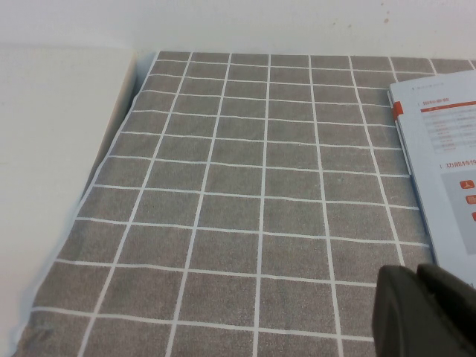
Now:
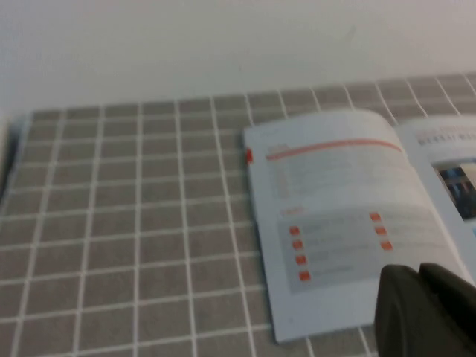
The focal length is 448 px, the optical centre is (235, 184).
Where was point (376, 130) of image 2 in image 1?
out of view
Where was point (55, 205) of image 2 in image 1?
[177, 129]
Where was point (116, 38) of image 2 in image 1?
out of view
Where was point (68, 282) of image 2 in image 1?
[186, 199]
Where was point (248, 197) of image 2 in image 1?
[398, 149]
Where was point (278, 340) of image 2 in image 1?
hidden
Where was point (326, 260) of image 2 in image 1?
out of view
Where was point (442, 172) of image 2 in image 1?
out of view
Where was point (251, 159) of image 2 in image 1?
[400, 111]
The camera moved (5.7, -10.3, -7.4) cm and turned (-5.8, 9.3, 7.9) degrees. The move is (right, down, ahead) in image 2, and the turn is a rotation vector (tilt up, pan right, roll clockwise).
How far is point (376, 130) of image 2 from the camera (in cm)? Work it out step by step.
Match in image 1: out of view, so can't triangulate
Estimated depth ≈ 54.3 cm
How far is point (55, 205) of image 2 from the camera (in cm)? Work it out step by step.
Match in image 1: (177, 129)
Lens distortion: small
With the camera's turn undone = (177, 129) rotated by (5.8, -9.3, -7.9) degrees = (88, 94)
Shift in y = 94 - 205 = -111 px
Pixels from centre = 94 - 184 = -90 px
Depth = (focal length × move down - pixels from centre × move ahead) / shift = (448 × (-10.3) - (-90) × (-7.4)) / (-111) = (-4614.4 - 666) / (-111) = -5280.4 / (-111) = 47.6 cm
